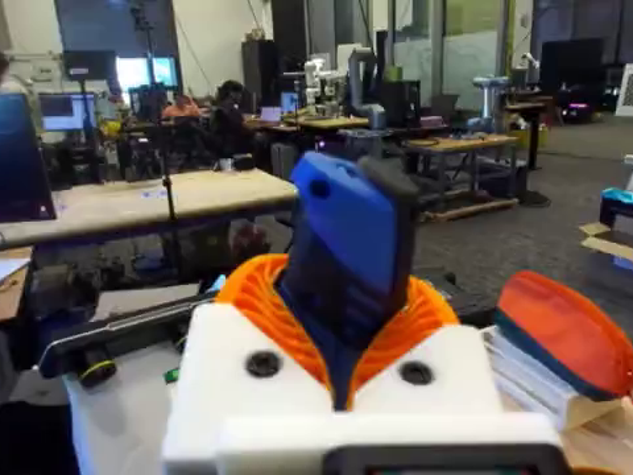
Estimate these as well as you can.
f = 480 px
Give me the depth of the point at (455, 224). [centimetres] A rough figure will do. Roughly 415 cm
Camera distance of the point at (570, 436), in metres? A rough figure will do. Roughly 0.61 m
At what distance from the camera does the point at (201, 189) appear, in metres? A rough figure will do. Roughly 2.52 m
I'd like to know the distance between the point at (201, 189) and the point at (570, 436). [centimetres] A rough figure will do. Roughly 218 cm
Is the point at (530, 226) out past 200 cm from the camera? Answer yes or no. Yes
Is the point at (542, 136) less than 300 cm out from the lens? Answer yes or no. No
